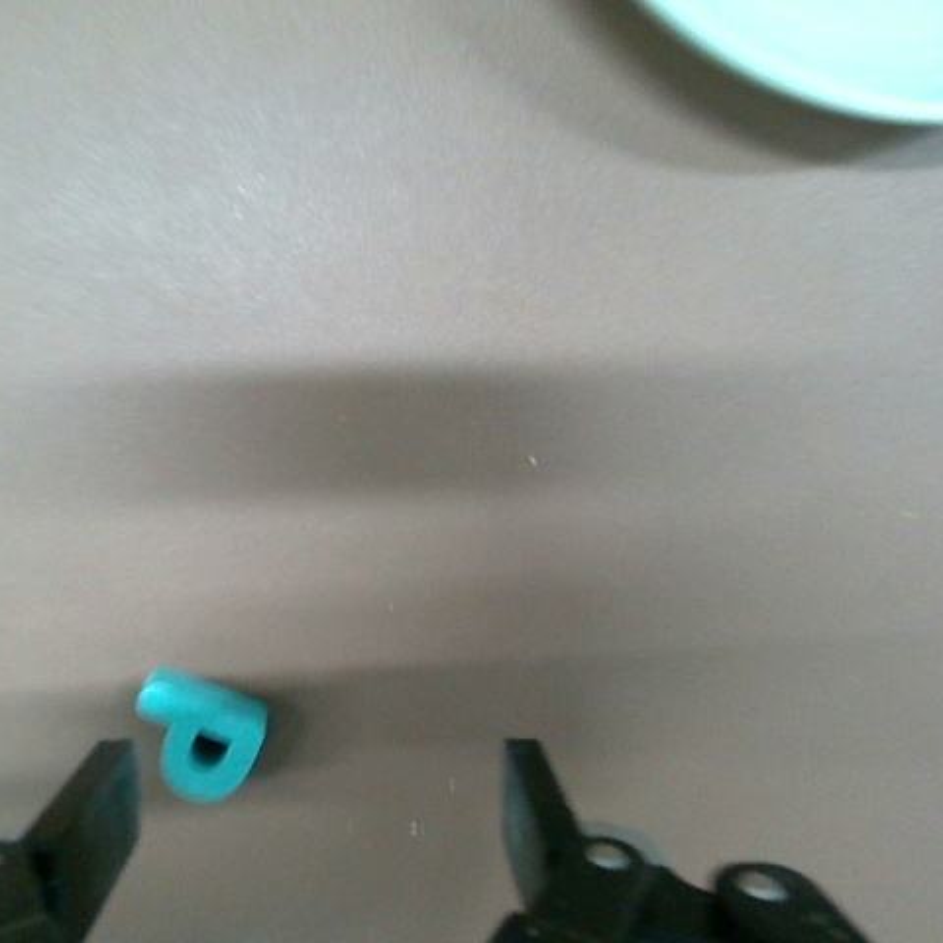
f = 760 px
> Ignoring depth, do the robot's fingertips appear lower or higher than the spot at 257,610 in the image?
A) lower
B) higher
A
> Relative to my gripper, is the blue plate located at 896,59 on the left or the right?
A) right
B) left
A
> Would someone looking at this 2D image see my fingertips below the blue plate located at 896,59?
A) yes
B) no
A
